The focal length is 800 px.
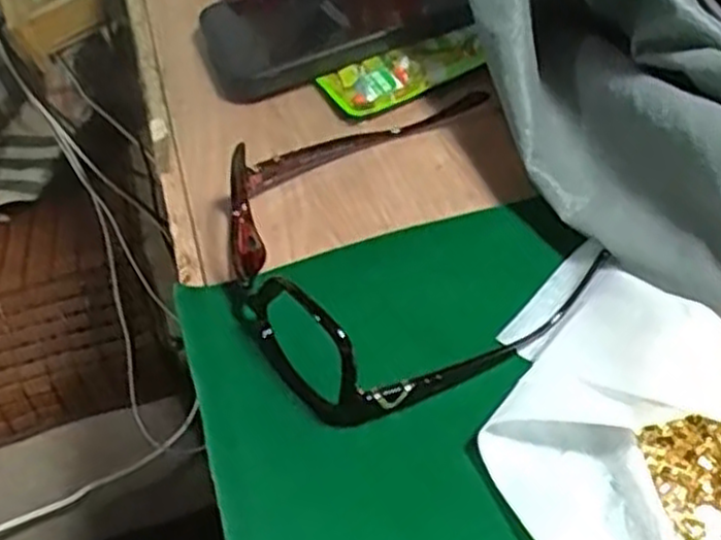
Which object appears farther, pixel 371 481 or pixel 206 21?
pixel 206 21

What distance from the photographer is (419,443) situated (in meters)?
0.32

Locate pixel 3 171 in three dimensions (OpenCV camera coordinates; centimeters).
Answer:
(-42.0, -11.6, 96.6)

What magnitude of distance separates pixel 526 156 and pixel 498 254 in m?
0.05

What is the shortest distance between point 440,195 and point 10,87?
0.89m

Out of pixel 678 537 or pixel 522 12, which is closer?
pixel 678 537

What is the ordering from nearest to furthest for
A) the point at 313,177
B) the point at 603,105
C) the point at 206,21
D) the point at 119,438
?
the point at 603,105 → the point at 313,177 → the point at 206,21 → the point at 119,438

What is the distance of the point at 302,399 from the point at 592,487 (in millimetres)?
118

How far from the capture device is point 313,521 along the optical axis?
0.987 feet

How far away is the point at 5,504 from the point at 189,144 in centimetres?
64.0

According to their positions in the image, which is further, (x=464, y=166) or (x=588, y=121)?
(x=464, y=166)

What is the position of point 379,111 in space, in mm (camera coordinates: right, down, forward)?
(10, -84, 426)

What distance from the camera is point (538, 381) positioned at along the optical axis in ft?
1.03

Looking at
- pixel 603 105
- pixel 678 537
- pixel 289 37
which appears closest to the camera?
pixel 678 537

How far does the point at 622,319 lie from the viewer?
1.041 feet

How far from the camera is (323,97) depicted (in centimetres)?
44.1

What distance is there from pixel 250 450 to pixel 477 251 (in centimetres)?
13.4

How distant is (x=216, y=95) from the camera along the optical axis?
17.63 inches

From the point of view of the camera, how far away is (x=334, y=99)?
429 millimetres

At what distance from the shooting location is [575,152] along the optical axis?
1.209ft

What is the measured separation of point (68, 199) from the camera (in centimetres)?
93.6

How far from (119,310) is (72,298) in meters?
0.05

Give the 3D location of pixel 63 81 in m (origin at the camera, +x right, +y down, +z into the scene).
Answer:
(-0.362, -0.230, 0.997)
